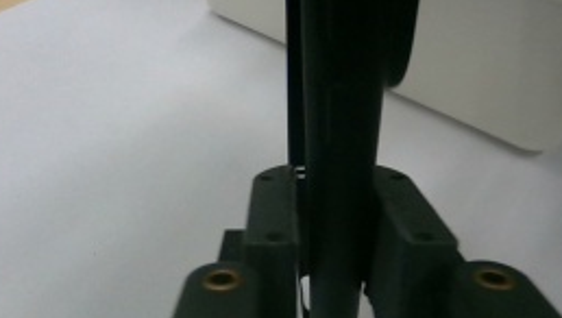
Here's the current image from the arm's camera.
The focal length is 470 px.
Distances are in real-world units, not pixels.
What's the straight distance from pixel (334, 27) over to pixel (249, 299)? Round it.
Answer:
4 cm
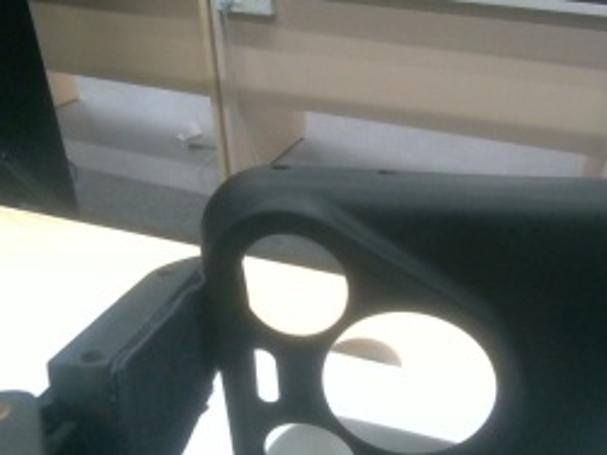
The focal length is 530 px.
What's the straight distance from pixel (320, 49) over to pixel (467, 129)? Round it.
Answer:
47 cm
